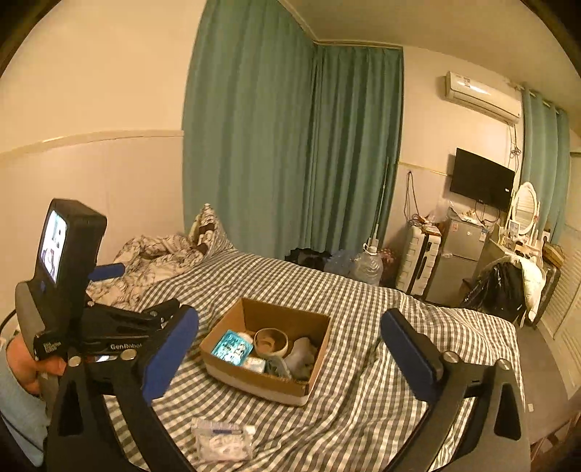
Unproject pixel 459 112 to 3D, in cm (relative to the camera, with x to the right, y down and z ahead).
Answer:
(162.8, -125.7, 140.5)

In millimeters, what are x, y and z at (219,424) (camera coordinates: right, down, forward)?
(-127, 325, 288)

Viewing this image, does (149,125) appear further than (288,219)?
No

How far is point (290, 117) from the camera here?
170.2cm

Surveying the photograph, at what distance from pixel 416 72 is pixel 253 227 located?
2213mm

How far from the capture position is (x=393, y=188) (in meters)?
1.988

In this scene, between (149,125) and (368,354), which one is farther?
(149,125)

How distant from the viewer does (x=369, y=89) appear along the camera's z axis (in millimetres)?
1750

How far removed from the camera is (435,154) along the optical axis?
1686 millimetres

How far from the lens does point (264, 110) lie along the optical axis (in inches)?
52.63

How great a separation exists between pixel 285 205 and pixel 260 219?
0.445 m

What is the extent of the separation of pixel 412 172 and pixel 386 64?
3.897ft

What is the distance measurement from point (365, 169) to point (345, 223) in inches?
24.17

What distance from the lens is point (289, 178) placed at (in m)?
1.960

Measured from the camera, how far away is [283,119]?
1592 millimetres

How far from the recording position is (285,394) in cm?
33.3

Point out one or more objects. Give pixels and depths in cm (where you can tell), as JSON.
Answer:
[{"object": "clear packet", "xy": [222, 439]}, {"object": "bedspread", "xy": [363, 392], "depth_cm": 36.1}]

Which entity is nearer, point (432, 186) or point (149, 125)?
point (149, 125)
